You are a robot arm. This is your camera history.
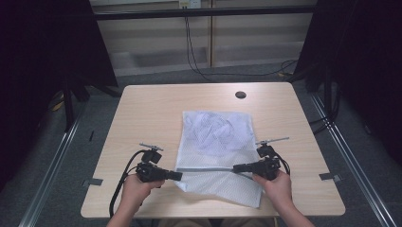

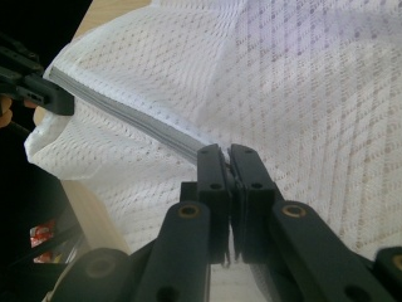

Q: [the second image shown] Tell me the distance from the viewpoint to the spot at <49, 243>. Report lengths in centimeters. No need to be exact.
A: About 131 centimetres.
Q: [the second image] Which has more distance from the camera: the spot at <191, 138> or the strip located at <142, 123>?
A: The strip located at <142, 123>.
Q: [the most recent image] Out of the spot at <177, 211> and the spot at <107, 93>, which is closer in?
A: The spot at <177, 211>.
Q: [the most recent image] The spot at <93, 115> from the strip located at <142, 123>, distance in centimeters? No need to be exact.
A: About 5 centimetres.
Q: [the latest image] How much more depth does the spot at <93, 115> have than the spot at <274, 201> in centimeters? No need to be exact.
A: About 12 centimetres.
